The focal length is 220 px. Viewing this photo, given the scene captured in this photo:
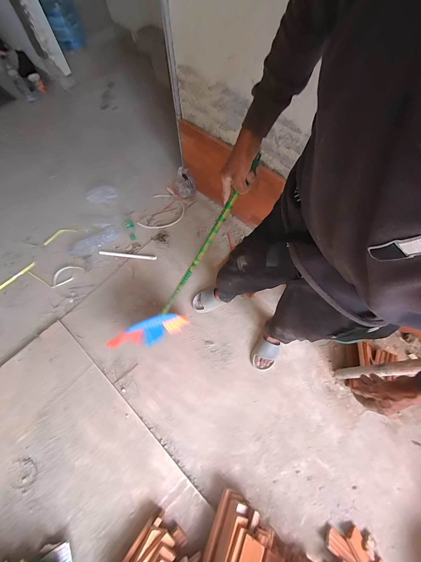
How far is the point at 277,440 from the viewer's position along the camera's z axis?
0.961 m

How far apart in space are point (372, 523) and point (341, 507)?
11.1 centimetres

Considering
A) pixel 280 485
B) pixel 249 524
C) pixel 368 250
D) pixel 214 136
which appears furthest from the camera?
pixel 214 136

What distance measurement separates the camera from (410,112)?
0.431 ft

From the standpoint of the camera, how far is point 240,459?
0.931 m

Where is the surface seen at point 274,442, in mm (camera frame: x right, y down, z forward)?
(278, 704, 960)

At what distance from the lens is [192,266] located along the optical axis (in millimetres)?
717

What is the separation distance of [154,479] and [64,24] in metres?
3.185

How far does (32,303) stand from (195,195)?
115.5 centimetres

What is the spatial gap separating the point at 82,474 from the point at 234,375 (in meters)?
0.747

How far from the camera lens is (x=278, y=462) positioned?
929 mm

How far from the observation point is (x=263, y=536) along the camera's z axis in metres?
0.753

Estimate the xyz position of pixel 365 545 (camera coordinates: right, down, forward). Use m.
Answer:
(0.567, 0.967, 0.801)

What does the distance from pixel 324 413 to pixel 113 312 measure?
1132 mm

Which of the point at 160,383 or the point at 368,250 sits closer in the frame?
the point at 368,250

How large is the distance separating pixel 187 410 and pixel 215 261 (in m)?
0.787

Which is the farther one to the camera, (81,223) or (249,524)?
(81,223)

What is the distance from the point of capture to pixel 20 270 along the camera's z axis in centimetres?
127.3

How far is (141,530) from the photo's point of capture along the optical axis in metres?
0.819

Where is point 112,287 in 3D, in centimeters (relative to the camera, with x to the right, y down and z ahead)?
(-55.8, 3.8, 124.3)

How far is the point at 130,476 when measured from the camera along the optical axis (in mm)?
899

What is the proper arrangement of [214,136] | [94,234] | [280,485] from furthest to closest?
[94,234]
[214,136]
[280,485]

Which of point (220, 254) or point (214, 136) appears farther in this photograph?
point (220, 254)
